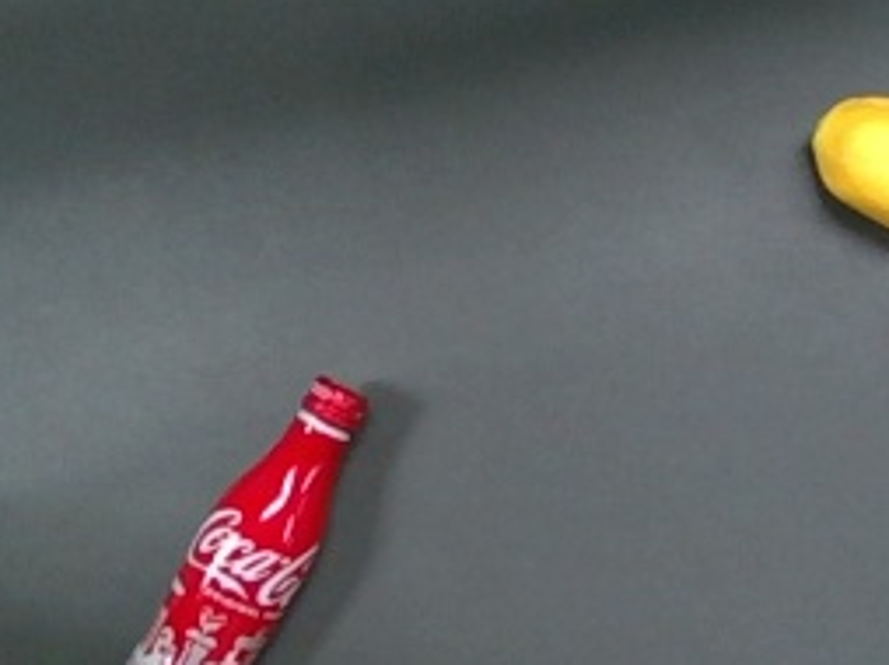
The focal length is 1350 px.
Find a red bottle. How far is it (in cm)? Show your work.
Pixel: (257, 544)
Edge pixels: (193, 540), (292, 594)
Size in the image = sqrt((292 - 193)**2 + (594 - 540)**2) = 113 px
Physical size ~ 5.2 cm
Distance = focal length * physical size / size in the image = 1350 * 5.2 / 113 = 62.1 cm
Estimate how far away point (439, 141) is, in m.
0.669
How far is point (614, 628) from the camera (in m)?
0.653
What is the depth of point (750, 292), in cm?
65.5
